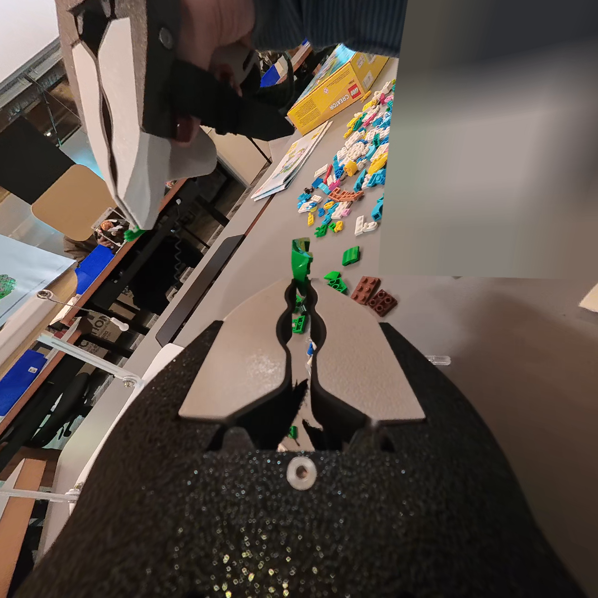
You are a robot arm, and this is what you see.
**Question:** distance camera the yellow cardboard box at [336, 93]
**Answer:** about 49.9 centimeters

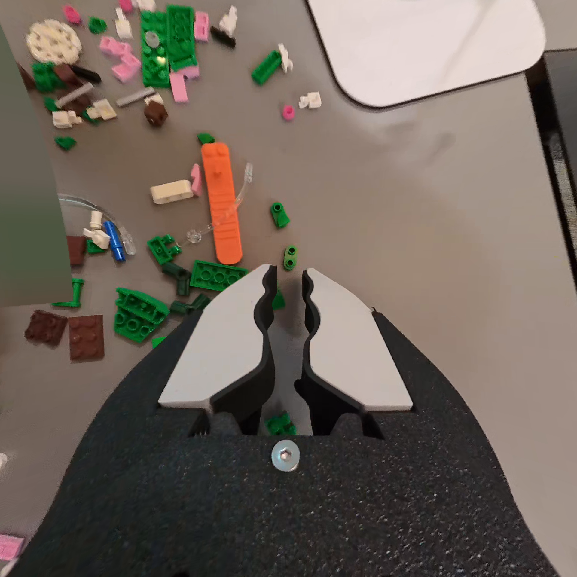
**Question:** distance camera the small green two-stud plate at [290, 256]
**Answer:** about 15.2 centimeters

